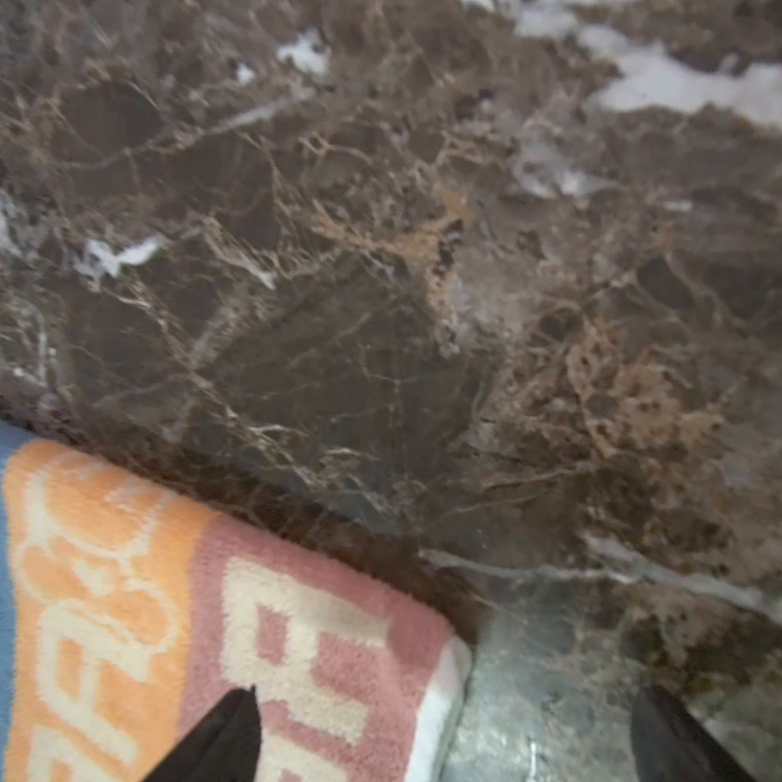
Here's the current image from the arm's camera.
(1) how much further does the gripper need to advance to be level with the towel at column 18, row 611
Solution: Roughly 0.050 m.
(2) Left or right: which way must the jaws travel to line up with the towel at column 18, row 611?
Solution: Easy: left.
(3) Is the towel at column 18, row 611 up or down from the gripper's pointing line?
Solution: The gripper should go down.
